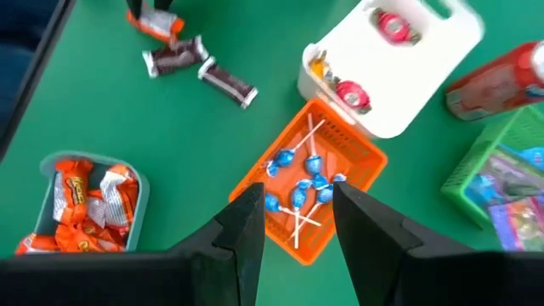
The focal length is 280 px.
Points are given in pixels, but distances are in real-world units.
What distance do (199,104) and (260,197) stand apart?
0.290m

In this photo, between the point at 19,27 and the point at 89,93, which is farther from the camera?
the point at 19,27

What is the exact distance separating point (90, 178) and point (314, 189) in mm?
263

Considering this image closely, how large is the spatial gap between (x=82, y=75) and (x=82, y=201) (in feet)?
0.546

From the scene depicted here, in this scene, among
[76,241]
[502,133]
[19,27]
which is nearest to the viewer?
[76,241]

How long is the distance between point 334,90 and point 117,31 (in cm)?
29.3

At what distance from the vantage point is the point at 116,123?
13.48 inches

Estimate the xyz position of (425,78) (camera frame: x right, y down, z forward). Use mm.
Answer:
(190, -91, 336)

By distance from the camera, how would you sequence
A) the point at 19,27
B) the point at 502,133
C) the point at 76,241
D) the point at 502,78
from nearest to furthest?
the point at 76,241
the point at 502,78
the point at 502,133
the point at 19,27

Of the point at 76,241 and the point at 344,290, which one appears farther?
the point at 344,290

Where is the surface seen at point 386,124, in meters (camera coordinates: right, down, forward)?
(0.135, -0.033, 0.322)

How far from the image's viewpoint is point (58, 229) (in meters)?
0.275

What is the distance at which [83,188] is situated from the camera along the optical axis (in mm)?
288

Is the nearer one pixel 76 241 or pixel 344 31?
pixel 76 241

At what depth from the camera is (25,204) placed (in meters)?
0.319

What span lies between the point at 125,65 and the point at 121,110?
0.061 metres

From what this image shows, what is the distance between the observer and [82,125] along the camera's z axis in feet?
1.108

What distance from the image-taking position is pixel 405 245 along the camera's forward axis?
0.061 meters

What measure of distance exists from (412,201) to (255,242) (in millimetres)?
355

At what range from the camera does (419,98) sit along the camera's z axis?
30.8 cm

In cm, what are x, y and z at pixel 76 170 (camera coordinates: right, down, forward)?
(-20.4, 1.9, 28.9)

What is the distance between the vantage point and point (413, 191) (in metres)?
0.375

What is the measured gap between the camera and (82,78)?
345mm
